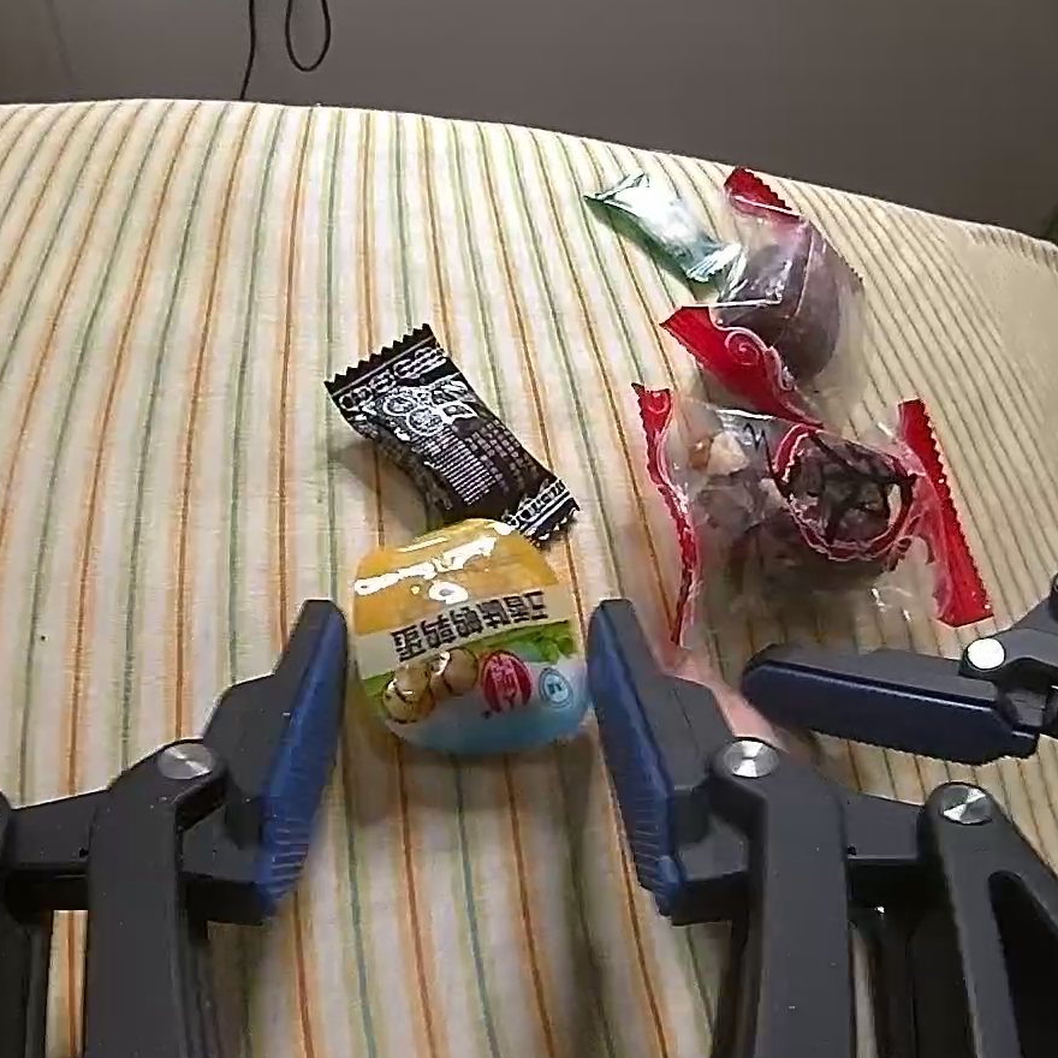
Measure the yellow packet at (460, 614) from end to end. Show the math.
True size ~ 3.9 cm
Edges: (444, 528), (486, 753)
Apparent size = sqrt((486 - 444)**2 + (753 - 528)**2) = 229 px
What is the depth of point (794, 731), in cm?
13.2
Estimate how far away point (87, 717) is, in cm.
10.7
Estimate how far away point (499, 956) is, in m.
0.098
